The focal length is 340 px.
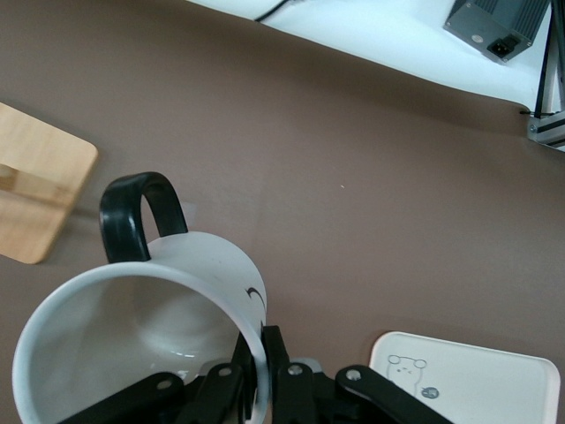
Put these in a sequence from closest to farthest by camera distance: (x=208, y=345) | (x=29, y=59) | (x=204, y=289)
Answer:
(x=204, y=289), (x=208, y=345), (x=29, y=59)

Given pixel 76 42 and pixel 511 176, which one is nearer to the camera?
pixel 76 42

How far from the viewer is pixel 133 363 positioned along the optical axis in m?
0.174

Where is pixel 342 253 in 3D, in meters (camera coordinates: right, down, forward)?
(0.081, 0.053, 0.479)

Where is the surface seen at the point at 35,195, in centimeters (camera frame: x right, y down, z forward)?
(-29.8, -2.4, 40.4)

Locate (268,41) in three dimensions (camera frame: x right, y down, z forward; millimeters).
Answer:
(-23, -247, 481)

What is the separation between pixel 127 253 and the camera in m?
0.124

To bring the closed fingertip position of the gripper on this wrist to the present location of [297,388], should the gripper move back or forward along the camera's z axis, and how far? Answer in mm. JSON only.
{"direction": "back", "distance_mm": 58}

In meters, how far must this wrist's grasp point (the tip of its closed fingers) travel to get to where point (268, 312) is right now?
0.297

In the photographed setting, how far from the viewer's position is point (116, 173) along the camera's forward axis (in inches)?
16.94

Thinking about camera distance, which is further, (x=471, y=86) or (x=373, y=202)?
(x=471, y=86)

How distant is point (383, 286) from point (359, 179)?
0.156m

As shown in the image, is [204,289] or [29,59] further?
[29,59]

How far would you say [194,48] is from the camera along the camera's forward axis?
0.460 metres

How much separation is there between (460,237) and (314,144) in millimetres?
262

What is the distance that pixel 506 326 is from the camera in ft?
1.703

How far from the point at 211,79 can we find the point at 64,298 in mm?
402

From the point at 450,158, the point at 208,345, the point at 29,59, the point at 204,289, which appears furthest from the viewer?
the point at 450,158

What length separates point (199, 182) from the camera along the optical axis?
0.449m

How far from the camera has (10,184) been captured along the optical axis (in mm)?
396

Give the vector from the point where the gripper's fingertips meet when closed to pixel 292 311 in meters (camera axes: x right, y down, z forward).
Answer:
(0.020, 0.066, 0.295)

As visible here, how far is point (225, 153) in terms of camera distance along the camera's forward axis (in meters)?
0.458

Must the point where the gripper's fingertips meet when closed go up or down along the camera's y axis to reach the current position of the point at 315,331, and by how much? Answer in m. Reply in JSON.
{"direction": "down", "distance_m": 0.095}

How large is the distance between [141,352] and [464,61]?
614mm

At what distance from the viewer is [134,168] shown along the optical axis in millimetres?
435

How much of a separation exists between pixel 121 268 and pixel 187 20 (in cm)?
45.1

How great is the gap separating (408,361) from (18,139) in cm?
58.2
